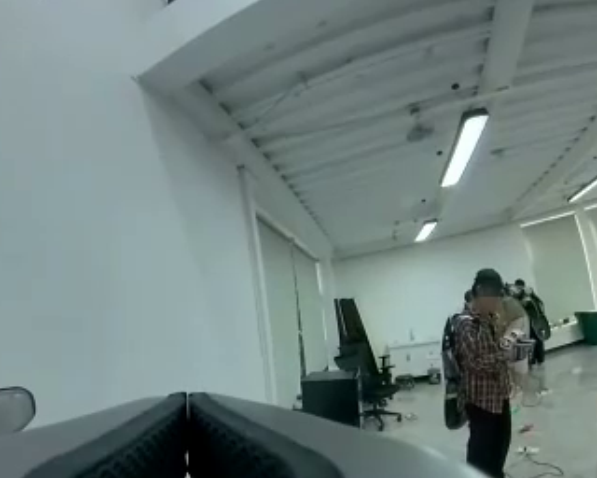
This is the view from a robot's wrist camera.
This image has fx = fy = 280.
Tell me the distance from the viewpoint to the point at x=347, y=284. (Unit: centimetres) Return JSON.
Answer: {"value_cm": 563.0}
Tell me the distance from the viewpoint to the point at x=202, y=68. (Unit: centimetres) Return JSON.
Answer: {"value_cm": 118.1}
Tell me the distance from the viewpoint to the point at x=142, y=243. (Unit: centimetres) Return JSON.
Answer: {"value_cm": 92.6}
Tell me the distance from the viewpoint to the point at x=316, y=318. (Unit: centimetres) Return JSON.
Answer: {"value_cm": 467.3}
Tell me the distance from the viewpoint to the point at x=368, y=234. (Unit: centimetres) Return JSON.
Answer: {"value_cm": 524.8}
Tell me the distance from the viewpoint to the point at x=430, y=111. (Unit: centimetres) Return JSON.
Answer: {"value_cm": 231.3}
